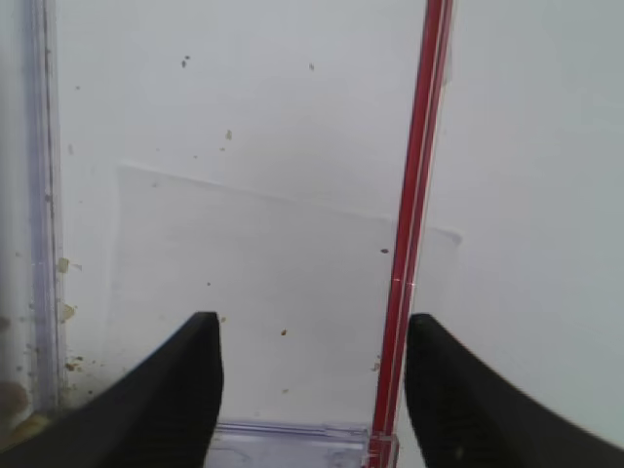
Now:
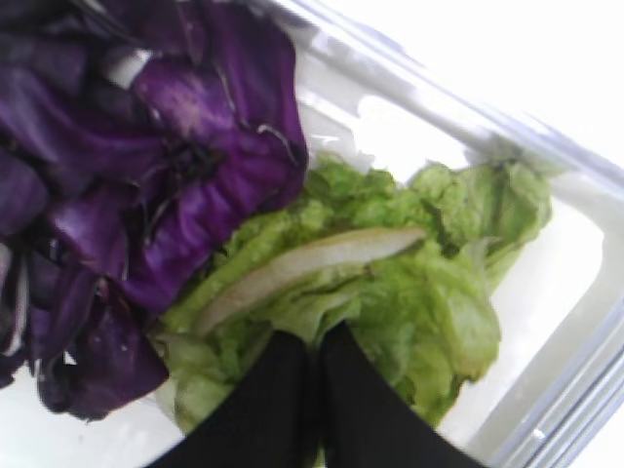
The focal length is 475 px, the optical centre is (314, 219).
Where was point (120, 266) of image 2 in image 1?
out of view
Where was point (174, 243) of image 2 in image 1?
out of view
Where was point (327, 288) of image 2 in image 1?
out of view
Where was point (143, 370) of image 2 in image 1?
out of view
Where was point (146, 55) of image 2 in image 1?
out of view
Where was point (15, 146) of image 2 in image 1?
out of view
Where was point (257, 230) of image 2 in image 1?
out of view
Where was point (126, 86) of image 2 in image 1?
out of view
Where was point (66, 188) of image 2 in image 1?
out of view
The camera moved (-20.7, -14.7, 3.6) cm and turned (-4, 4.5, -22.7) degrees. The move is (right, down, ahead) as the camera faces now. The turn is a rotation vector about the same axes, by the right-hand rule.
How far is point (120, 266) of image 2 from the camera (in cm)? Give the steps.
In image 1: out of view, so can't triangulate
Depth by eye ≈ 12.3 cm
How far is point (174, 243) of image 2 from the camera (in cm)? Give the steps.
In image 1: out of view, so can't triangulate
Depth by eye ≈ 12.4 cm
